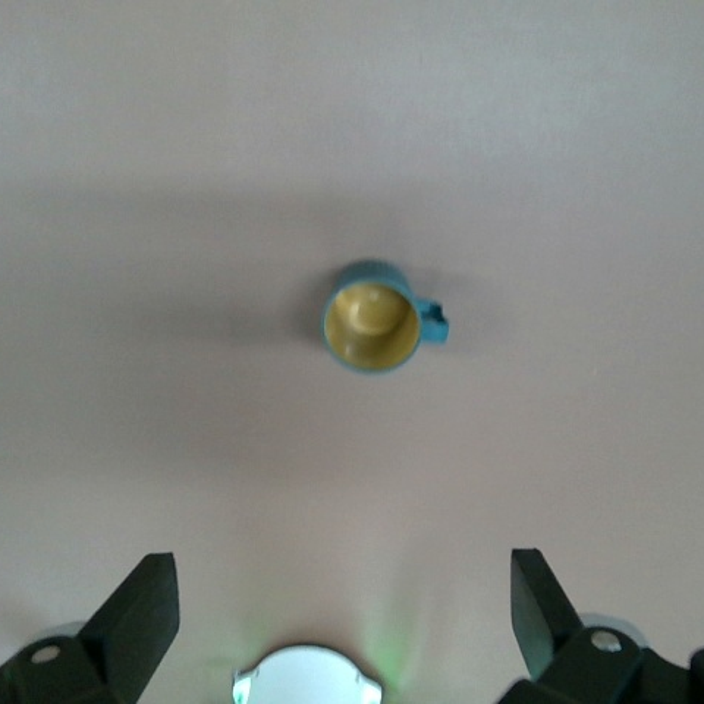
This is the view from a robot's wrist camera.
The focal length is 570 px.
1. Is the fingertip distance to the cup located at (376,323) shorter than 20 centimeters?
No.
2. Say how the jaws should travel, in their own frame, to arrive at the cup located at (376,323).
Right: 0.9 centimeters, up: 4.4 centimeters, forward: 39.5 centimeters.
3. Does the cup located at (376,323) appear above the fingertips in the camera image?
Yes.
